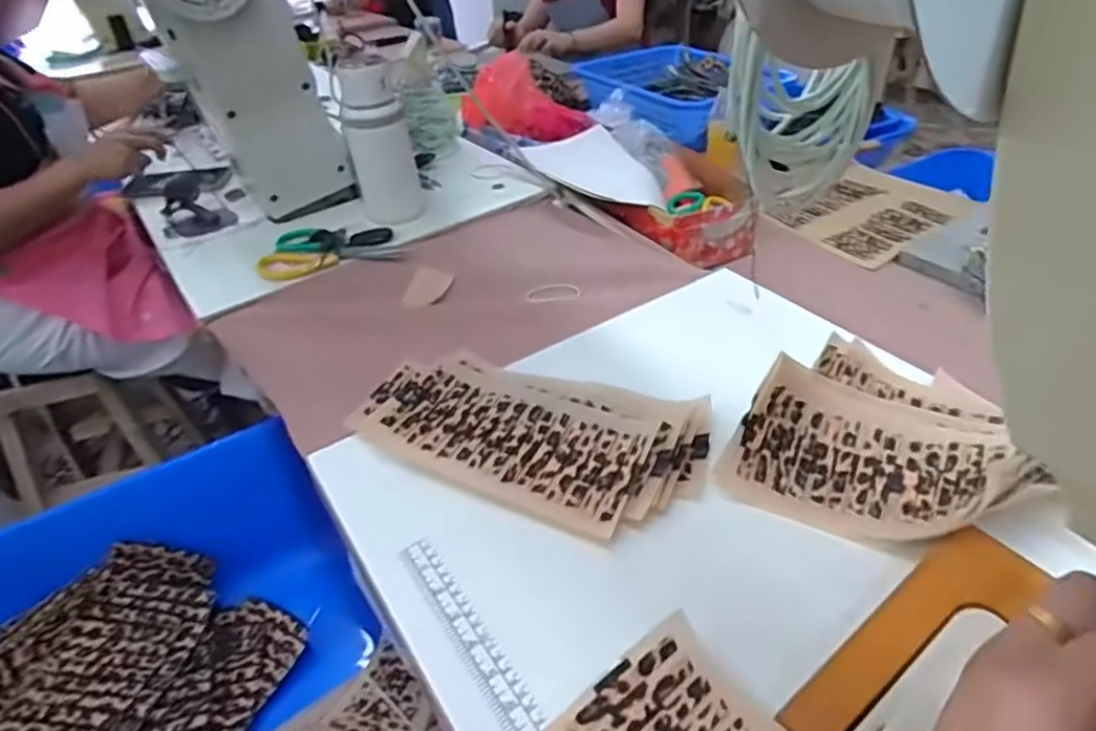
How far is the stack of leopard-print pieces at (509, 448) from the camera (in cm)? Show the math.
Endpoints: (352, 415), (704, 480)
Real size ≈ 31.6 cm
Size in the image = sqrt((704 - 352)^2 + (480 - 415)^2) = 358 px
Focal length ≈ 680 px
Distance = focal length * real size / size in the image = 680 * 31.6 / 358 = 60.0 cm
